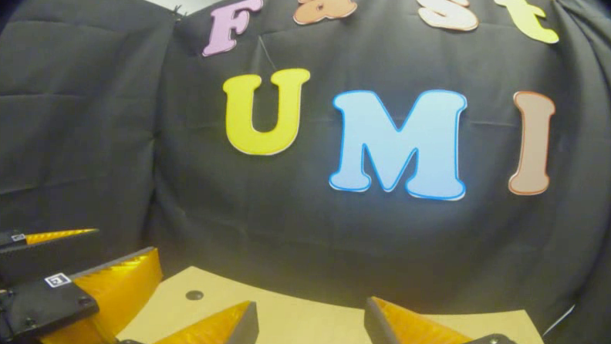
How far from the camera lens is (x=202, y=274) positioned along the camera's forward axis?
2.320 feet

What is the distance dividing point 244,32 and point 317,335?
1.11m

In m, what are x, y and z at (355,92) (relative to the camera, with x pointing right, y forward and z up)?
(0.133, 0.629, 0.246)

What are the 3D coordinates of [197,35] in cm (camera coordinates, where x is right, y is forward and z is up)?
(-43.6, 79.6, 64.1)

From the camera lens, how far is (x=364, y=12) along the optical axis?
60.2 centimetres

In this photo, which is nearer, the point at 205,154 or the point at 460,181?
the point at 460,181

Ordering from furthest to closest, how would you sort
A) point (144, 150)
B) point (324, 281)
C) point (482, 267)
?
point (144, 150), point (324, 281), point (482, 267)

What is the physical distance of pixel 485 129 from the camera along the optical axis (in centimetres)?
50.3

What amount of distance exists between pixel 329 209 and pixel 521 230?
557mm

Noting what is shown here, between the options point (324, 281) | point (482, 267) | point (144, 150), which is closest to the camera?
point (482, 267)

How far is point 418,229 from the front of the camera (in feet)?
1.85

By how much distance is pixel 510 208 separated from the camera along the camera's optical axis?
474 millimetres

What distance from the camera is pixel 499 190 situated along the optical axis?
0.49 m

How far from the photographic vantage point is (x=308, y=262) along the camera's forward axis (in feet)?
2.23

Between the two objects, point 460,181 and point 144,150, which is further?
point 144,150

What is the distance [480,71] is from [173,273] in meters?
1.29

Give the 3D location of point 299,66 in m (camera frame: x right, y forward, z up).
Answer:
(-0.019, 0.696, 0.366)

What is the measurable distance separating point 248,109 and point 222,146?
0.16 metres

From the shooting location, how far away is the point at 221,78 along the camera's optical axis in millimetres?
799

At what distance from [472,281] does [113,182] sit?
4.184ft

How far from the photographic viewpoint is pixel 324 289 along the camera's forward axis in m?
0.66

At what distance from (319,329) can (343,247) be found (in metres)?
0.26

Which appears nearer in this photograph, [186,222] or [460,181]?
[460,181]
